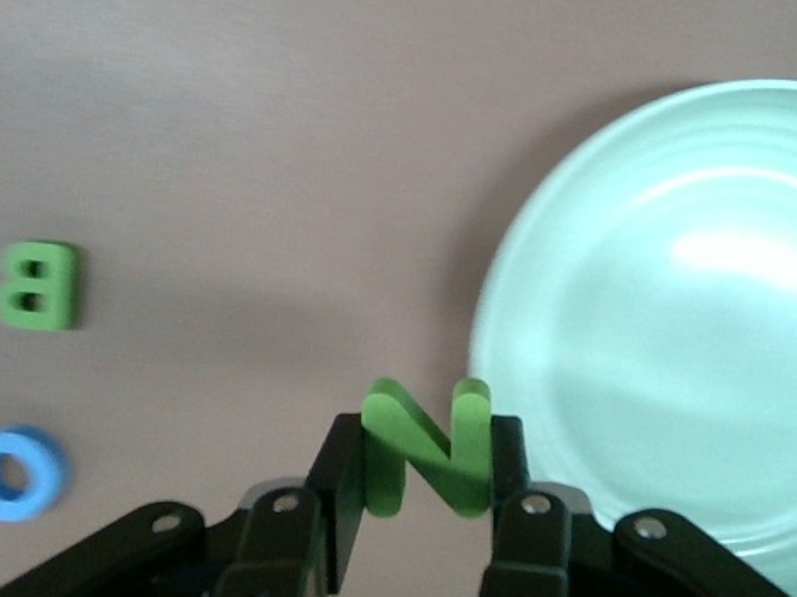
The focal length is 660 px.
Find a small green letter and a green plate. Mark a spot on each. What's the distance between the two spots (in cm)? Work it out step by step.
Small green letter: at (34, 297), depth ≈ 23.1 cm
Green plate: at (740, 323), depth ≈ 24.6 cm
Offset in the image plane ≈ 25.6 cm
Depth offset = 24.6 - 23.1 = 1.5 cm
Total distance = √(offset in the image plane² + depth offset²) = √(25.6² + 1.5²) = 25.6 cm
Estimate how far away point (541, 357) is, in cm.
23.8
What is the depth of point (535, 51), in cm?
24.0
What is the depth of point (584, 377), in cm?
24.2
